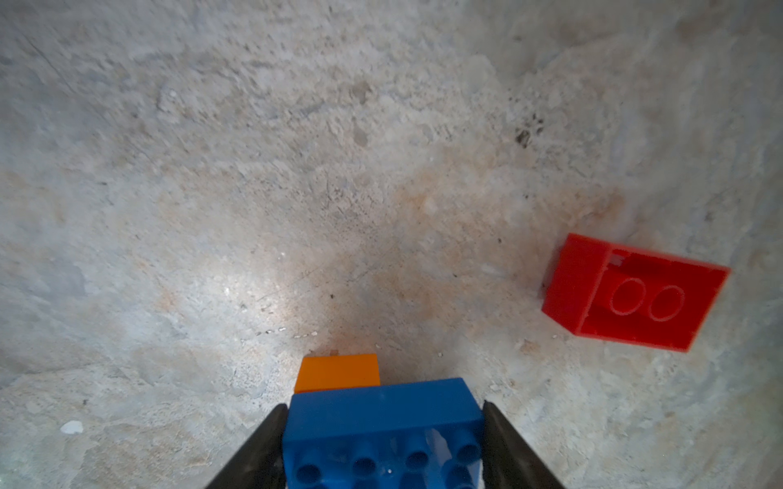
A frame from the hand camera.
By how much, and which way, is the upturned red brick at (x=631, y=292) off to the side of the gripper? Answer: Right 7.8 cm
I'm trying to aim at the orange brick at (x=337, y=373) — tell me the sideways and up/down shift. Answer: Left 1.6 cm / up 0.9 cm
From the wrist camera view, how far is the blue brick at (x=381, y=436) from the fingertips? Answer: 1.6 cm
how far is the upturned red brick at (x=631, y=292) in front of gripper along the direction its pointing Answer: 1.0 cm
